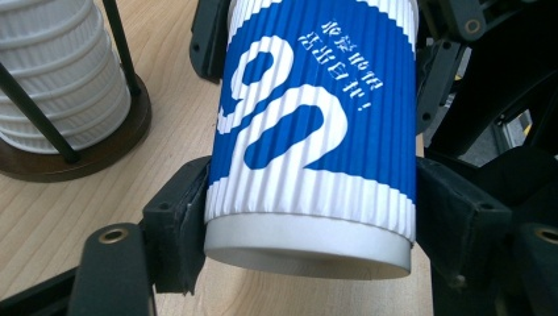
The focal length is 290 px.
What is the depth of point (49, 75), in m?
0.134
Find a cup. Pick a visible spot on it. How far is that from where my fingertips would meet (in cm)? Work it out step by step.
Where the fingertips would meet: at (303, 177), depth ≈ 11.4 cm
Cup: at (316, 132), depth ≈ 6.4 cm
Ahead = object depth − fingertip depth = 6.4 − 11.4 = -5.0 cm
Right of the fingertips ≈ -0.1 cm
Down from the fingertips ≈ -1.3 cm
Distance = √(ahead² + right² + down²) = √((-5.0)² + (-0.1)² + (-1.3)²) = 5.2 cm
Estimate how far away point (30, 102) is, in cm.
13.2
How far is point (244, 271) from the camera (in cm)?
16.7
